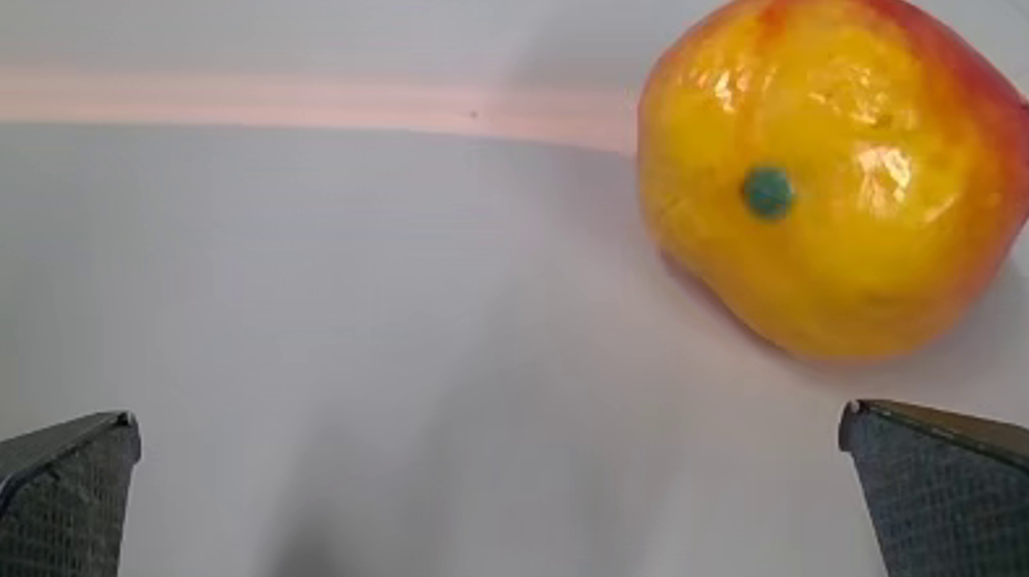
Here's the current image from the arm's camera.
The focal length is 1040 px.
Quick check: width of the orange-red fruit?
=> 5.9cm
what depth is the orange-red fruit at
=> 14.5cm
